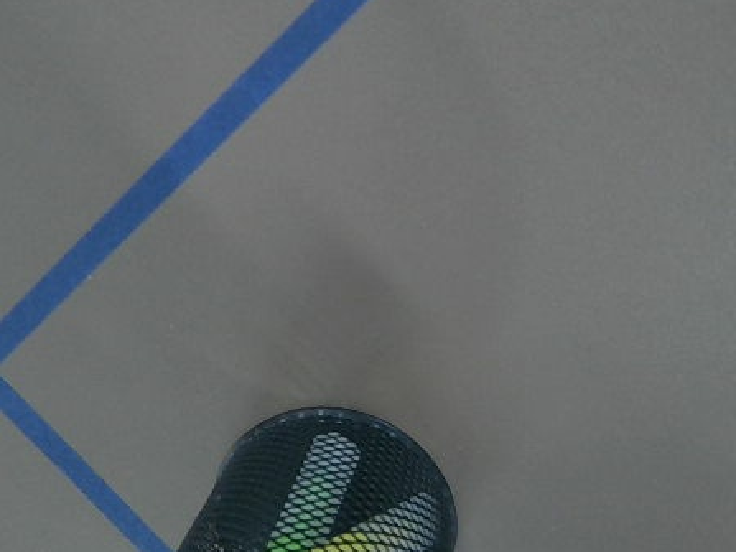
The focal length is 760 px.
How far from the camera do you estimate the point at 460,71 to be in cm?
21.2

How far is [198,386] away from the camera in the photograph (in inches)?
9.80

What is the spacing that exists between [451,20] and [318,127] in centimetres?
4.7

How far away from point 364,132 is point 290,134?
0.02m

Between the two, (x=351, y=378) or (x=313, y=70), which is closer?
(x=313, y=70)

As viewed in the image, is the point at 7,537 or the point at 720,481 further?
the point at 7,537

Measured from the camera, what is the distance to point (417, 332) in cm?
23.4

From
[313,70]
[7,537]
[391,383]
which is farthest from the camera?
[7,537]

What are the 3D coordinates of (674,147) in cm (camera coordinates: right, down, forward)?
(8.3, -3.5, 21.1)

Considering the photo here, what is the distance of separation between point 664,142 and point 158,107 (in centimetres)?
14.4

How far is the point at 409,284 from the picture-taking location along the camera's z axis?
23.1 centimetres

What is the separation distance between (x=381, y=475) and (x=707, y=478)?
10.0cm

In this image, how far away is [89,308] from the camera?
0.808 ft

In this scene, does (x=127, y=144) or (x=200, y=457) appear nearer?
(x=127, y=144)

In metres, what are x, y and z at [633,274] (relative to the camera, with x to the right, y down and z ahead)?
(0.076, 0.000, 0.221)

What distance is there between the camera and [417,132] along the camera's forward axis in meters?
0.22

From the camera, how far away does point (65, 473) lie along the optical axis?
266 millimetres

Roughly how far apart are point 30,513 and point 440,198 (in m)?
0.19

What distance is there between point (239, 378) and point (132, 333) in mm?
38

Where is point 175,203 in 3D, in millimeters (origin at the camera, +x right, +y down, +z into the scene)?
(-59, -22, 233)

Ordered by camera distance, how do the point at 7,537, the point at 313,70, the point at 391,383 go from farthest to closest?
the point at 7,537, the point at 391,383, the point at 313,70

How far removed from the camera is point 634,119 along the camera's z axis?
0.21 m

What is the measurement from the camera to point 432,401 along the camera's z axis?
0.787ft
